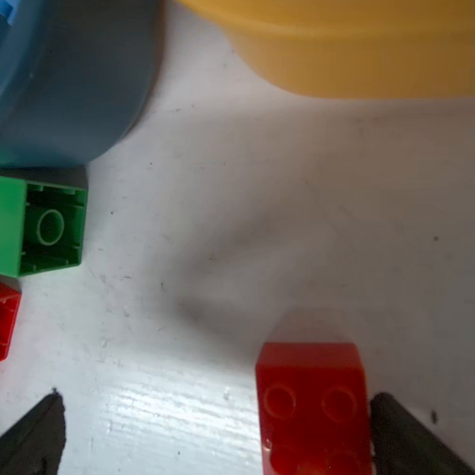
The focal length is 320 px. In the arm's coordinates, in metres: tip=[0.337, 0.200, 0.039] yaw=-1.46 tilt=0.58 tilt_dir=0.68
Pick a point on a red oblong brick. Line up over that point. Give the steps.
Red oblong brick: at (312, 416)
Spot straight below the gripper: (238, 371)
Gap right in the picture: about 0.027 m
Gap up in the picture: about 0.000 m
Picture right, in the arm's axes = (cos(yaw), sin(yaw)) = (cos(-1.46), sin(-1.46)) = (0.111, -0.994)
Picture up, in the arm's axes = (-sin(yaw), cos(yaw)) = (0.994, 0.111)
Move = gap right * picture right + gap up * picture up = 0.027 * (0.111, -0.994) + 0.000 * (0.994, 0.111) = (0.003, -0.027) m
New position = tip + move = (0.337, 0.200) + (0.003, -0.027) = (0.340, 0.173) m
Length of the move = sqrt(0.003^2 + (-0.027)^2) = 0.027 m
Already lined up (within 0.02 m)? 0.027 >= 0.02, so no
